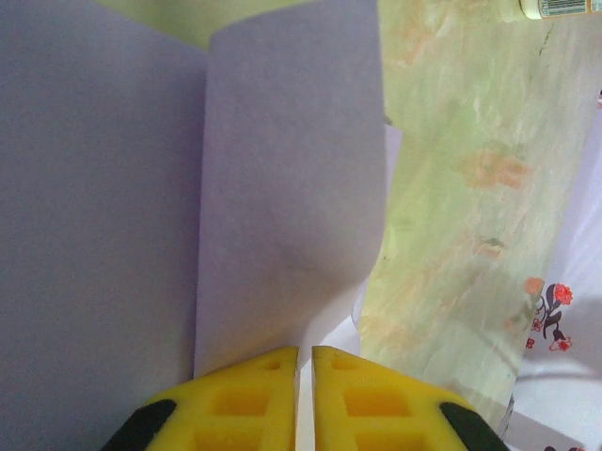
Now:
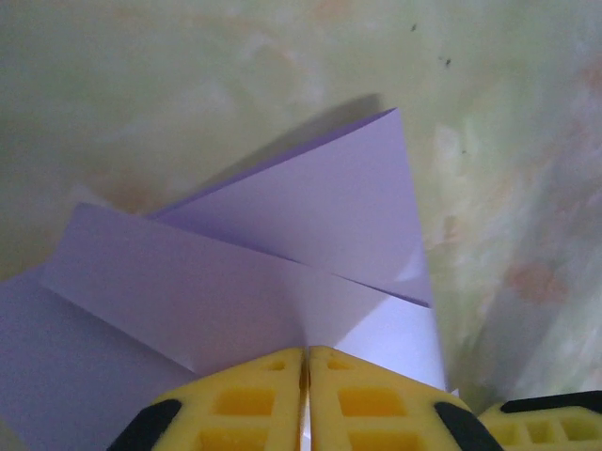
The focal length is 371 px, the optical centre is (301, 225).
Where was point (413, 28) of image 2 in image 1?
hidden
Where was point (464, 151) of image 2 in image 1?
[385, 258]
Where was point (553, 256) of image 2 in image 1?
[432, 344]
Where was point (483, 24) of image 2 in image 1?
[417, 151]
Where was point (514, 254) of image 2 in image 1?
[406, 344]
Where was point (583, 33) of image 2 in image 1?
[479, 164]
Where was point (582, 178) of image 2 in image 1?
[461, 277]
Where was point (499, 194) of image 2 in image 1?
[404, 293]
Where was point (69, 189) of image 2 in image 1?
out of view
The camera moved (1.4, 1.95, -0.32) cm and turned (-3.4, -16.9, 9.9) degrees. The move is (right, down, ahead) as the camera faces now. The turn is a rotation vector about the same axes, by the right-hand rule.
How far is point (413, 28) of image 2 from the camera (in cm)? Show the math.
Same point in image 1: hidden, so can't triangulate
Depth ~ 9.8 cm
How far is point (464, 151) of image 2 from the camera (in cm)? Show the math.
Same point in image 1: (385, 258)
Lens distortion: small
Without the rotation = (385, 258) rotated by (3.4, 16.9, -9.9) degrees = (515, 212)
Disparity in y = 212 - 151 = 61 px
Pixels from centre = 212 - 225 = -13 px
Depth = (focal length * move down - pixels from centre * move ahead) / disparity = (371 * 1.95 - (-13) * (-0.32)) / 61 = (723.45 - 4.16) / 61 = 719.29 / 61 = 11.8 cm
